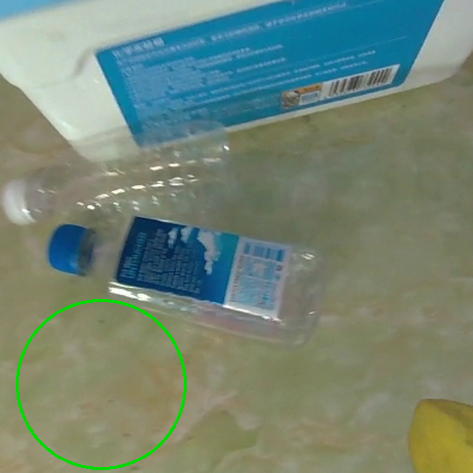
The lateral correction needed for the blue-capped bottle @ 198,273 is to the right.
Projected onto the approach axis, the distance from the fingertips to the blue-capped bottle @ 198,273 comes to 148 mm.
